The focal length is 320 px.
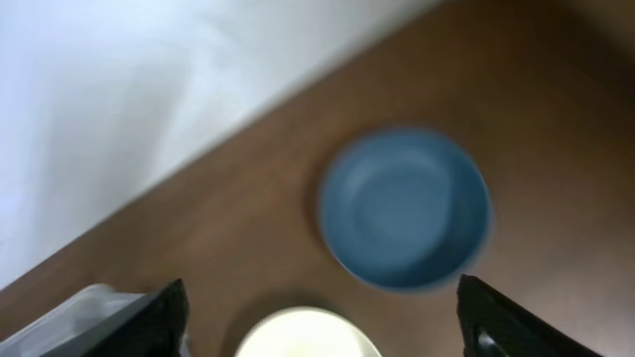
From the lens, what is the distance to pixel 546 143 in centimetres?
40.3

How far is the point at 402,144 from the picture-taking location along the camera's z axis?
426 mm

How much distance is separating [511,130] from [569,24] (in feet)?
0.555

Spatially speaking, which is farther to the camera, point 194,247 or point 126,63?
point 194,247

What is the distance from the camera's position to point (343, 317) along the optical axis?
1.364ft

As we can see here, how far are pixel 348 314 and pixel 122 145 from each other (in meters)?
0.381

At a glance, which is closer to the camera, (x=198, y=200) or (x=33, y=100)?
(x=33, y=100)

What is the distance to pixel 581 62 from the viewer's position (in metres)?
0.414

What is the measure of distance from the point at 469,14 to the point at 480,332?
0.512 metres

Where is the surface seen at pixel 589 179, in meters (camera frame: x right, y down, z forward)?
(0.330, 0.003, 0.382)

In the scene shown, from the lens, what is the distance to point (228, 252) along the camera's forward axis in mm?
477

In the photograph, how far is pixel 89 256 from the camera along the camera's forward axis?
540mm

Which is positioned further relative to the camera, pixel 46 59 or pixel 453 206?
pixel 453 206

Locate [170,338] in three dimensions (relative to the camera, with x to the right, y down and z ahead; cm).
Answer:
(-3.9, 4.4, 8.6)

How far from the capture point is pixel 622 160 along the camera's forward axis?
0.378 meters

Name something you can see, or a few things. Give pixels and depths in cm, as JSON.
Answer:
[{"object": "cream bowl", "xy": [309, 335], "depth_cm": 41.7}, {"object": "blue bowl", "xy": [406, 209], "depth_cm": 42.7}]

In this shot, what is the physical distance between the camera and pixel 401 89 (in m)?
0.468

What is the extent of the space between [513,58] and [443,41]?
97mm
